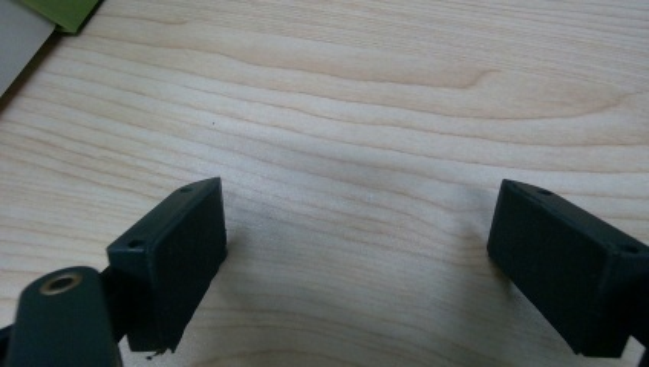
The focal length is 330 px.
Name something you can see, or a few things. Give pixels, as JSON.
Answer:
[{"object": "lid", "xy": [66, 12]}]

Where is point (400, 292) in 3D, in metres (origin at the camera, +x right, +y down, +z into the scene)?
(0.022, 0.031, 0.095)

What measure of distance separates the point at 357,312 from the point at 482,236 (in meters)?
0.045

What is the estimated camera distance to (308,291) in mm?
95

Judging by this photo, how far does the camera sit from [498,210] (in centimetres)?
8.5

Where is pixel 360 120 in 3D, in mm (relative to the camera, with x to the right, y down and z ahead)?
(14, -23, 123)

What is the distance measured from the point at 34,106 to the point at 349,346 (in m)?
0.146

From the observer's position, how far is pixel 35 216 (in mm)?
107

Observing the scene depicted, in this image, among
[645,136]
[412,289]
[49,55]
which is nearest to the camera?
[412,289]

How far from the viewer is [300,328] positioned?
9.1 centimetres

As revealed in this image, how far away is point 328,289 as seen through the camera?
0.313 ft

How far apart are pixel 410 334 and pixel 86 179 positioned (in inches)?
4.54

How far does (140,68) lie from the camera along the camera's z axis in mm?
137

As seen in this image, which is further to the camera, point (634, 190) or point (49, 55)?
point (49, 55)

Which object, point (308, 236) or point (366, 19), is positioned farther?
point (366, 19)

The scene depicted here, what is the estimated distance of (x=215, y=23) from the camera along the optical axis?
0.491 feet

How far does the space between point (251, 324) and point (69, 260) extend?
0.060m

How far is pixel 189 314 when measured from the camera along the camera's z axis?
0.071 meters
